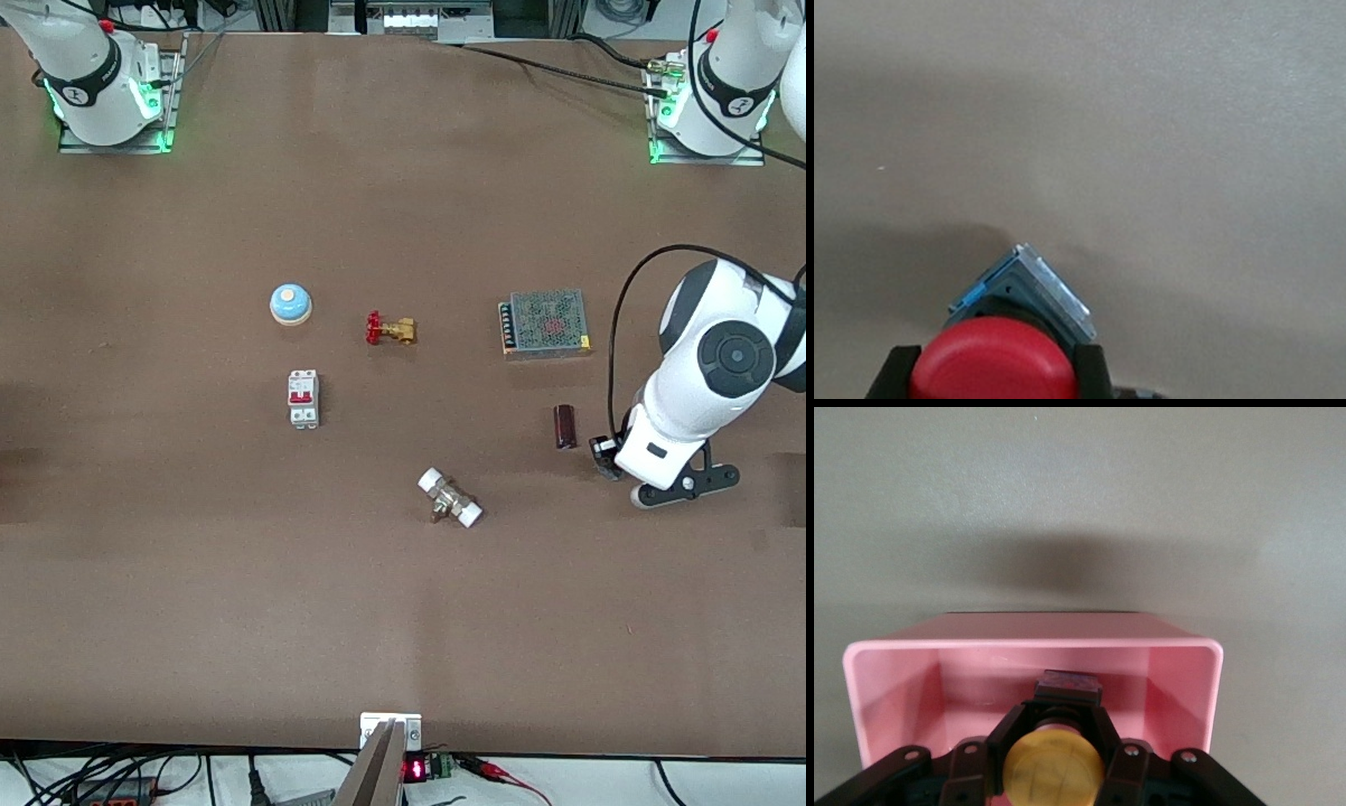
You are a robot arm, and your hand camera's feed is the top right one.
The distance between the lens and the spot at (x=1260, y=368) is 10 inches.
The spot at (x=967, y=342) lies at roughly 5 inches from the camera.
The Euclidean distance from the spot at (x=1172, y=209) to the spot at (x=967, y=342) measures 5 inches.
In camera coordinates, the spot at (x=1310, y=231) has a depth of 10 inches.
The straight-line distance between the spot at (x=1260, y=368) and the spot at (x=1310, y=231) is 2 inches.
